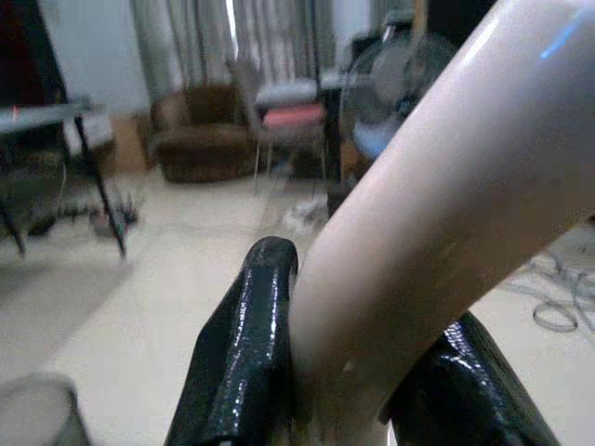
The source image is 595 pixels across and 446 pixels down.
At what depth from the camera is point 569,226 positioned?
66 millimetres

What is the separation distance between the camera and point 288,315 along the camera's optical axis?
64 millimetres

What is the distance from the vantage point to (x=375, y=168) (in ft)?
0.21

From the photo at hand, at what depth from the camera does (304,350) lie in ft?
0.20

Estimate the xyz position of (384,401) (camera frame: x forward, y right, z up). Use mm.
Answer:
(64, 15, -31)

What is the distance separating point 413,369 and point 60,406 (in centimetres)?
97.6

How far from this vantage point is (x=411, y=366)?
0.197 feet

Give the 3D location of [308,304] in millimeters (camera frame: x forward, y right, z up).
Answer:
(60, 2, -14)

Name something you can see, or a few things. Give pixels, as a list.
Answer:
- cream dustpan handle (437, 213)

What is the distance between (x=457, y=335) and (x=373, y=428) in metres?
0.02

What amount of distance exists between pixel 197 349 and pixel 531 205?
0.192 ft

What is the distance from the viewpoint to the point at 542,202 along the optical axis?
6.1 centimetres

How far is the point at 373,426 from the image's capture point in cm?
6.8

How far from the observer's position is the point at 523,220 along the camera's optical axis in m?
0.06
